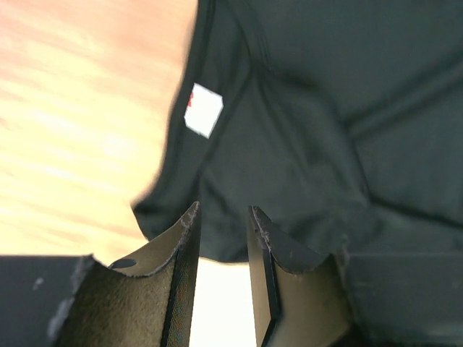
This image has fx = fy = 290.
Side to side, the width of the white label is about 2.7 centimetres.
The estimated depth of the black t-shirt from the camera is 25.1 centimetres.
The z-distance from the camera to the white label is 23.3 centimetres.
